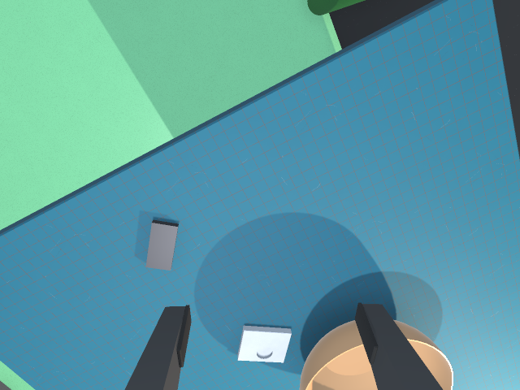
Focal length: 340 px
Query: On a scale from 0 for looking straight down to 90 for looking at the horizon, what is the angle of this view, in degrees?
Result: 24
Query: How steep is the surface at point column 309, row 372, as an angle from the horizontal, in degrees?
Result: 84
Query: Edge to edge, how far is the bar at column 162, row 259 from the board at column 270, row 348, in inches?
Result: 5.3
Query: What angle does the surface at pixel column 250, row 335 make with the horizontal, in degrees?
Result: 0
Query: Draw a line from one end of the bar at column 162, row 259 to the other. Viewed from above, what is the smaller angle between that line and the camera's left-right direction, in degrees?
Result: 77
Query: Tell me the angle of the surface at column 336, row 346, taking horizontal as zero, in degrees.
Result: 85
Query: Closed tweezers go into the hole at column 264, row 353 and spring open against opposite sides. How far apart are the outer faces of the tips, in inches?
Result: 0.9
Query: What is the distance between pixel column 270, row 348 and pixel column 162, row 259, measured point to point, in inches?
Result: 7.9
